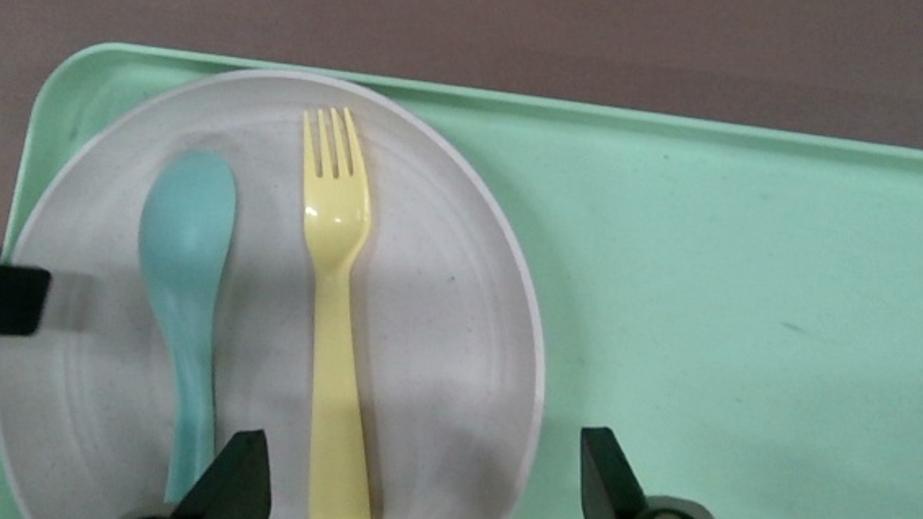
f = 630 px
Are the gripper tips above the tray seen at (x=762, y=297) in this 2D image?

No

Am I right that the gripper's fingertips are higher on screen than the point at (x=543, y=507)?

Yes

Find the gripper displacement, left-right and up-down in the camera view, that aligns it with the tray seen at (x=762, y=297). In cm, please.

Right by 11.0 centimetres, up by 2.8 centimetres

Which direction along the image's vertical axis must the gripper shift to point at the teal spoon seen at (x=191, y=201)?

Up

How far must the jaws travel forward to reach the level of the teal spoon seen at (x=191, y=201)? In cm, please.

7.1 centimetres

